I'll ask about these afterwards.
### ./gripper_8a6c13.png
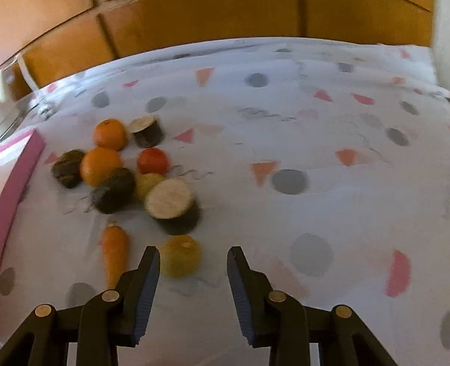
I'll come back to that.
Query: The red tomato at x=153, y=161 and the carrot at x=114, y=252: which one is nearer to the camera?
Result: the carrot
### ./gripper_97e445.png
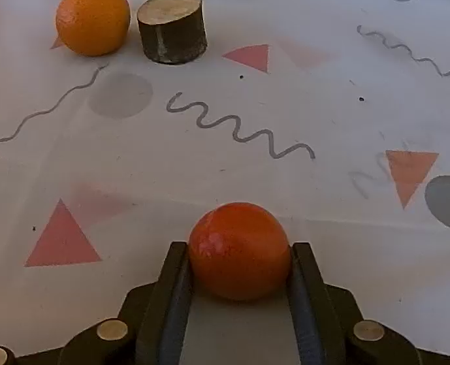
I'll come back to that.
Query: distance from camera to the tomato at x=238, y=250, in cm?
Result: It's 10.6 cm away.
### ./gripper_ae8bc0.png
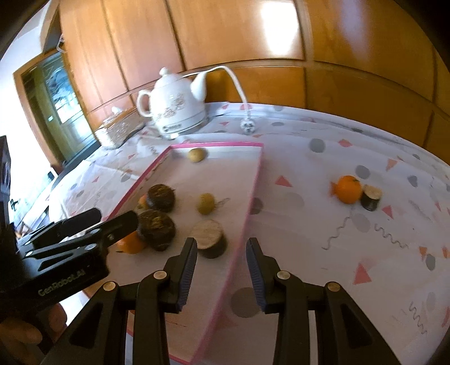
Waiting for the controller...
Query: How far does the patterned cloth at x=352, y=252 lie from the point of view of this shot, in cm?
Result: Roughly 14.6 cm from the viewpoint.
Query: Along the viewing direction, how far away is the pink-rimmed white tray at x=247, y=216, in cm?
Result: 17.9 cm.
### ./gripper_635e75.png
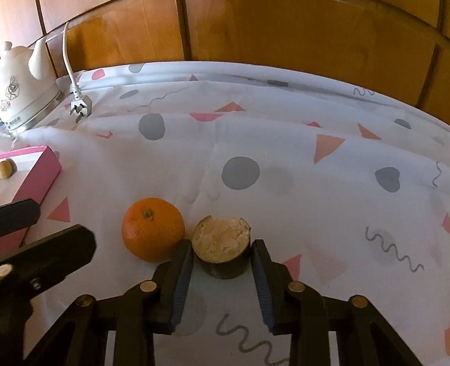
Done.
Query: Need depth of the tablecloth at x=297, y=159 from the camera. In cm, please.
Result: It's 17.4 cm away.
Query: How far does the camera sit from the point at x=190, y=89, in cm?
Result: 26.0 cm or so.
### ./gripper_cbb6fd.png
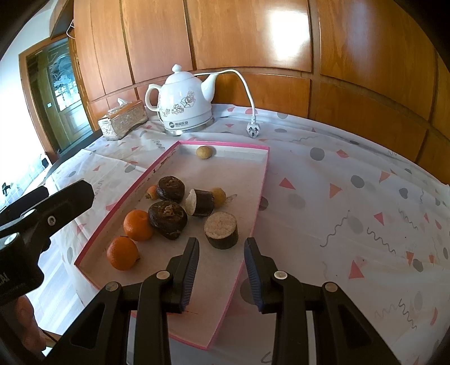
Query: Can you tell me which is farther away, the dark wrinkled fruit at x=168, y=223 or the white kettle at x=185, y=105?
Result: The white kettle, by depth.
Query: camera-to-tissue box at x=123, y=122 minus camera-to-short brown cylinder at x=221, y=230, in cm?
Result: Roughly 33.5 cm farther from the camera.
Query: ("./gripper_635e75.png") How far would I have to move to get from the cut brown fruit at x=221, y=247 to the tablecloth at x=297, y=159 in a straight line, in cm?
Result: ~10.3 cm
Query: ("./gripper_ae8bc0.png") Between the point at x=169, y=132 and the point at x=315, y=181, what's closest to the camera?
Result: The point at x=315, y=181 is the nearer one.
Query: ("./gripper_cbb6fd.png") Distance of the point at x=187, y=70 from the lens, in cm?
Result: About 48.4 cm.
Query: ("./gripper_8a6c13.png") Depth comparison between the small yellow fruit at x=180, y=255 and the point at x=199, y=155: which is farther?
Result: Probably the point at x=199, y=155.
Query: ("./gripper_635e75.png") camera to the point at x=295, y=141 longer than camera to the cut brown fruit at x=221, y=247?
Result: yes
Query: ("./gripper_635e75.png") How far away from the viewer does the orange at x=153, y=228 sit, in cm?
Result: 11.0 cm or so.
